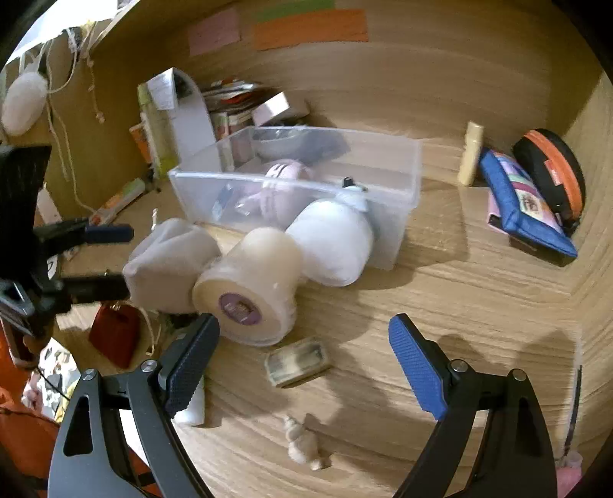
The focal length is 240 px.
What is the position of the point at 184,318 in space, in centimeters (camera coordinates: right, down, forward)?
(-9.5, 5.1, 16.9)

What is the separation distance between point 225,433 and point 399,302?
6.31 inches

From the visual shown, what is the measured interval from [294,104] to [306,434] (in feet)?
1.361

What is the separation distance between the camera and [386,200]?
0.150 meters

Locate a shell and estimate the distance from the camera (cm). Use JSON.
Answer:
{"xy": [302, 446], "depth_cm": 9.8}

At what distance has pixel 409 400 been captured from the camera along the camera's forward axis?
0.394 ft

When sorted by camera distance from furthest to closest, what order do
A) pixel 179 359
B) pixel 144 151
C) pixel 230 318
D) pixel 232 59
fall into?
pixel 144 151
pixel 232 59
pixel 230 318
pixel 179 359

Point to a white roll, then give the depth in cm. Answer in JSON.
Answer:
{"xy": [333, 245], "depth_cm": 16.4}

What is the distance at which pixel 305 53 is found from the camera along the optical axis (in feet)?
0.973

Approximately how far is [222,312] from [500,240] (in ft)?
0.986

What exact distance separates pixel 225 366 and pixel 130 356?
0.308 ft

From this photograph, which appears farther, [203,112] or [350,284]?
[203,112]

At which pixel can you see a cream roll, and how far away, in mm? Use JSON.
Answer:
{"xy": [252, 290], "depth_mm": 127}

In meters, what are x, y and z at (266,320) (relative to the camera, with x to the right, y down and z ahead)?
(-0.022, 0.040, 0.140)

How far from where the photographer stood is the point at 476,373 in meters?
0.061

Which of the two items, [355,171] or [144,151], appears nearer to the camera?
[355,171]

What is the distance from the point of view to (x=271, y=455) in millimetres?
104

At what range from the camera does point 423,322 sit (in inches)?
6.29

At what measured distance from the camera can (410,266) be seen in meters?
0.200

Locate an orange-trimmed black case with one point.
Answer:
(555, 172)

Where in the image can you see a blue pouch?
(525,202)

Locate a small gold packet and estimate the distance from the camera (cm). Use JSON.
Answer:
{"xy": [299, 362], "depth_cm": 14.0}

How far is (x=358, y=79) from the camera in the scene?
0.301m
